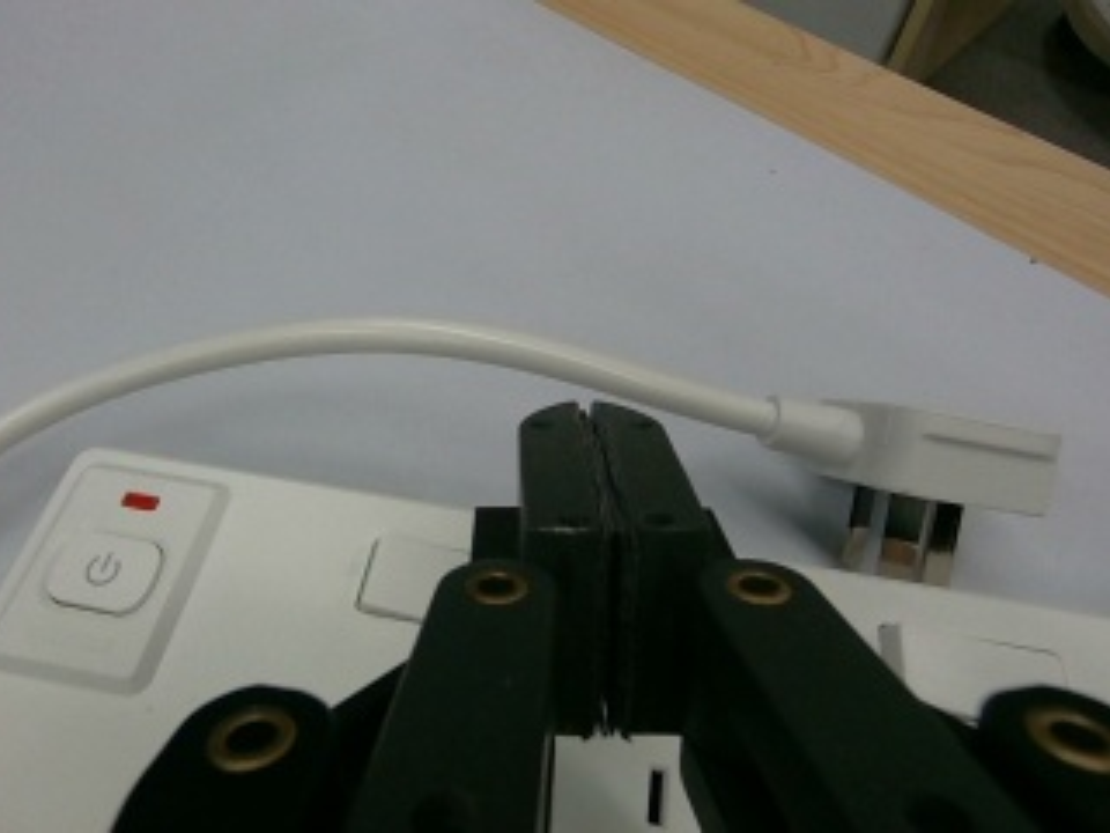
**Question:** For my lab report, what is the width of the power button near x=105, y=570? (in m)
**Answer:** 0.013 metres

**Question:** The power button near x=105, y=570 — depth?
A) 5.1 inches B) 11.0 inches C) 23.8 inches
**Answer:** A

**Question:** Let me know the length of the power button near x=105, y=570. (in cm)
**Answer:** 1.9 centimetres

